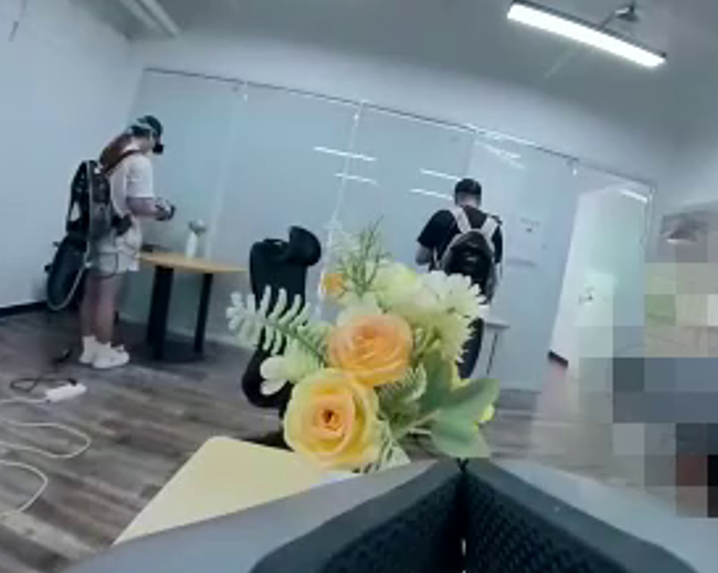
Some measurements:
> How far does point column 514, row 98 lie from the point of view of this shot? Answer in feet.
11.8 ft
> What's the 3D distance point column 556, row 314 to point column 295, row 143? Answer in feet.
10.2 ft
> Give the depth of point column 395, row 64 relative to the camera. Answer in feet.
12.0 ft
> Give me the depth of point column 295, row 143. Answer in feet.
12.3 ft
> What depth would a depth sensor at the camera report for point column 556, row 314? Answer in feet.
12.2 ft
